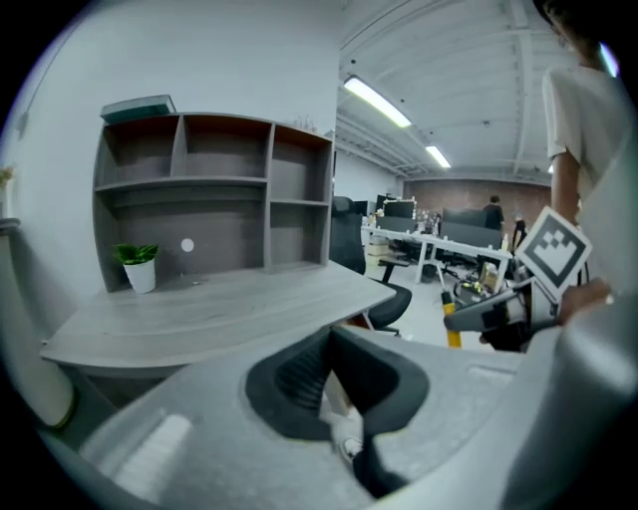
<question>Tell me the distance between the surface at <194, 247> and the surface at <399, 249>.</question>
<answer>4.38 meters</answer>
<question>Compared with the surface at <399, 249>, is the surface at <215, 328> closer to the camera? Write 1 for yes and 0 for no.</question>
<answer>1</answer>
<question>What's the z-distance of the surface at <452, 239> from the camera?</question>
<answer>1.68 meters</answer>
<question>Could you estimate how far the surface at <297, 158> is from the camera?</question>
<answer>0.61 meters</answer>
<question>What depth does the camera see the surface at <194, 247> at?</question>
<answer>0.47 meters</answer>
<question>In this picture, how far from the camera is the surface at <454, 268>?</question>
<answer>2.72 meters</answer>
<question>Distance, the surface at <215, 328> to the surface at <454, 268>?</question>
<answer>3.95 meters</answer>
